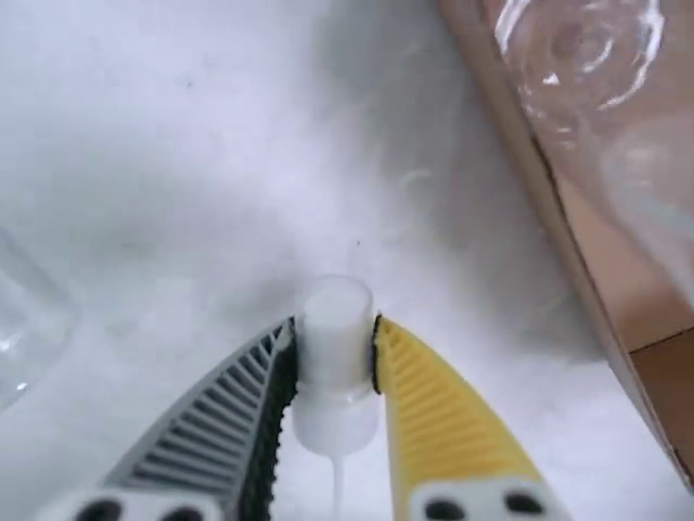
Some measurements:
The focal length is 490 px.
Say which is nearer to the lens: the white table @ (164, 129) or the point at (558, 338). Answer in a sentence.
Of the white table @ (164, 129) and the point at (558, 338), the one in front from the camera's view is the white table @ (164, 129).
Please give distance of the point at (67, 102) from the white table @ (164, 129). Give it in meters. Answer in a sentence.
Between the point at (67, 102) and the white table @ (164, 129), the distance is 0.022 meters.
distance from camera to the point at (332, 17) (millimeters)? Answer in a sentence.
The estimated depth of the point at (332, 17) from the camera is 111 millimeters.
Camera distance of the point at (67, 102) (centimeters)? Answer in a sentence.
In this image, the depth of the point at (67, 102) is roughly 11.7 centimeters.
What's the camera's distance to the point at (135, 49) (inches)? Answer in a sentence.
The z-distance from the camera to the point at (135, 49) is 4.4 inches.
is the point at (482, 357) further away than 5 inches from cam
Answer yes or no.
Yes.
